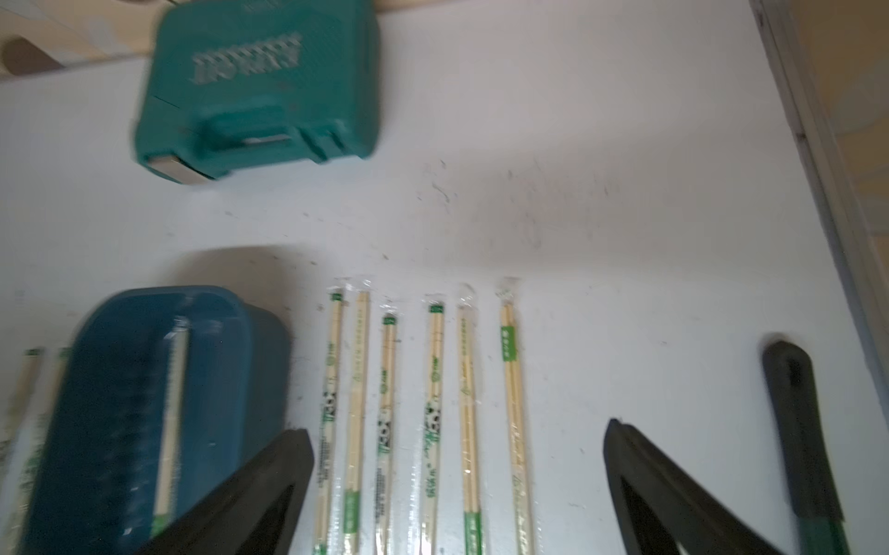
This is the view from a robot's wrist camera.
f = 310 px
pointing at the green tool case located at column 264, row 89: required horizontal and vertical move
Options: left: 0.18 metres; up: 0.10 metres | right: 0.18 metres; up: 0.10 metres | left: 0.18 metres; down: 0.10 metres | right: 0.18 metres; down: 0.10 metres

left: 0.18 metres; up: 0.10 metres

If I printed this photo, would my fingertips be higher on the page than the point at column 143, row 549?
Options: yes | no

yes

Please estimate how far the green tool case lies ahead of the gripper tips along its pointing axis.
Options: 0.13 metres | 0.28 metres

0.28 metres

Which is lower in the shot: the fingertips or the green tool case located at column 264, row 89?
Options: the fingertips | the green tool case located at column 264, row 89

the fingertips

